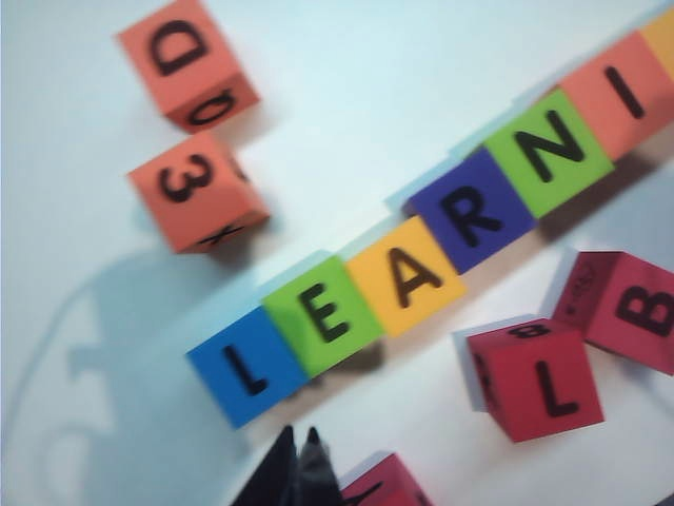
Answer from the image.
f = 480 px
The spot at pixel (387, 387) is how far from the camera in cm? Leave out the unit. 30.8
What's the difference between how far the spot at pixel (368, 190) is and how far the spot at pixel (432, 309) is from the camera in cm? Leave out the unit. 5.1
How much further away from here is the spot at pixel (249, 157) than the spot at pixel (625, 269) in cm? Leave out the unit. 5.5
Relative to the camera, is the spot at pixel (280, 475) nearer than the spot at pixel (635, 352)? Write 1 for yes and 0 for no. 1
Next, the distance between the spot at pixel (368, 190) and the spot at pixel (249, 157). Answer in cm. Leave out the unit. 7.9
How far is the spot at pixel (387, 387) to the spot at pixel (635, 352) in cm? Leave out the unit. 14.2
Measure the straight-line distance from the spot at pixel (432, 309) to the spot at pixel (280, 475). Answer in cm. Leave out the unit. 18.4
